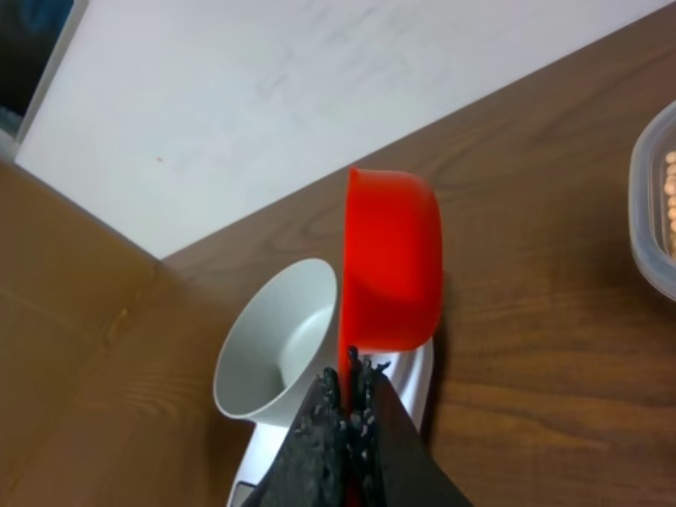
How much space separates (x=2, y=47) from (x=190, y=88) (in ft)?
1.499

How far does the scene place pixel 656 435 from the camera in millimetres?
195

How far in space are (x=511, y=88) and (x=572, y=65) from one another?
0.190 ft

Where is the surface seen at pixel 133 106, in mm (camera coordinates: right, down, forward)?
(-296, -213, 657)

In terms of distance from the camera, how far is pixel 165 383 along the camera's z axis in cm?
59.9

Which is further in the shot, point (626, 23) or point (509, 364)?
point (626, 23)

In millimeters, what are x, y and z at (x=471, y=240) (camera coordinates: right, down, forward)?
(103, -10, 354)

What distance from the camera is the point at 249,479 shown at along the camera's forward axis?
0.329m

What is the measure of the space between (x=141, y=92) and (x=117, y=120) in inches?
3.81

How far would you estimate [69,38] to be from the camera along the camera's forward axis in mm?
598

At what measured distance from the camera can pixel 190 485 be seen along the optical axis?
0.419 metres

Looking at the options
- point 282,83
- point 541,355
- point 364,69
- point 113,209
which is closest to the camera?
point 541,355

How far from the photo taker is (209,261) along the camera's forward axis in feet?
2.581

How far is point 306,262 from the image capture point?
0.330m

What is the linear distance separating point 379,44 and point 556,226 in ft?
0.890

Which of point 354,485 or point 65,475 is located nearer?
point 354,485

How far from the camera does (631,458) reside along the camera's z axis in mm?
197

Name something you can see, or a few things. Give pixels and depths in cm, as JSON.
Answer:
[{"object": "bowl", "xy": [276, 345], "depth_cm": 36.0}, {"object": "scoop", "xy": [389, 261], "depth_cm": 9.7}, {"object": "white wall", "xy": [314, 85], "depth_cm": 52.6}]
